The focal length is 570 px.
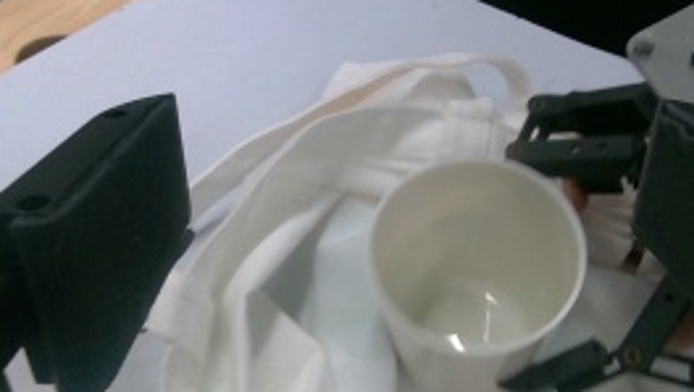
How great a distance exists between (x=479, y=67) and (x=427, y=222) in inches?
7.10

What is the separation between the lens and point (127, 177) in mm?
83

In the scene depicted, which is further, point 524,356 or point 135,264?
point 524,356

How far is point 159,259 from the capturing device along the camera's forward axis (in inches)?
3.62

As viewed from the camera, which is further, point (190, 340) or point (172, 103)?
point (190, 340)

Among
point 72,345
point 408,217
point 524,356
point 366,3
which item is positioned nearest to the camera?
point 72,345

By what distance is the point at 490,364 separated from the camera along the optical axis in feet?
0.68

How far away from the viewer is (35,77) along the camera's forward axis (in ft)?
1.24

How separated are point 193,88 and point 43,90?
0.09m

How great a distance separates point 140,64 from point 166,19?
0.05 meters

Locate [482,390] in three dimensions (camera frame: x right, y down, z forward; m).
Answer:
(0.056, 0.080, 0.233)

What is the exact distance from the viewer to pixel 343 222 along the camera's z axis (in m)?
0.27

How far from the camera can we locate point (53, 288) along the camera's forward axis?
0.235 ft

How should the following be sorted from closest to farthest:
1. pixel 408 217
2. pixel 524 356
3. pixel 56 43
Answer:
pixel 524 356 < pixel 408 217 < pixel 56 43

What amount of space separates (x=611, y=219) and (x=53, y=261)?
0.27 m

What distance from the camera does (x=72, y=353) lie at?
0.08 meters

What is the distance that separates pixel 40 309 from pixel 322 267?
192 millimetres

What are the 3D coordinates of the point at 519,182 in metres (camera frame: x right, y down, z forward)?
(0.069, -0.005, 0.226)

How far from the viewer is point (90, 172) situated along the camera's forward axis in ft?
0.25

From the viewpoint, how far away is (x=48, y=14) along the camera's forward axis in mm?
452

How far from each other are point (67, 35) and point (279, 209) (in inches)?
11.28

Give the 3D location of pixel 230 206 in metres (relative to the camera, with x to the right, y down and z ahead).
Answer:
(-0.058, 0.005, 0.290)

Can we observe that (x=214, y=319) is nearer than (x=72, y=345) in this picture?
No
